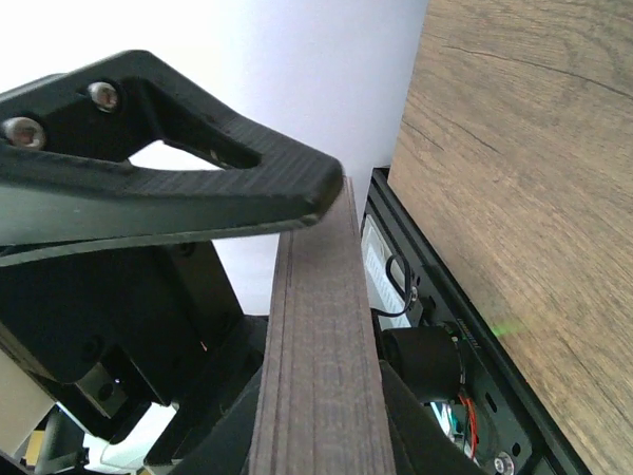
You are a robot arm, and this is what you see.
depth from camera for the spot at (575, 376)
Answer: Approximately 24.1 centimetres.
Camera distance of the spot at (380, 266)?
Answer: Approximately 55.4 centimetres.
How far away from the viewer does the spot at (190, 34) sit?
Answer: Approximately 45.6 centimetres.
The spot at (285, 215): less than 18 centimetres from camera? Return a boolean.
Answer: True
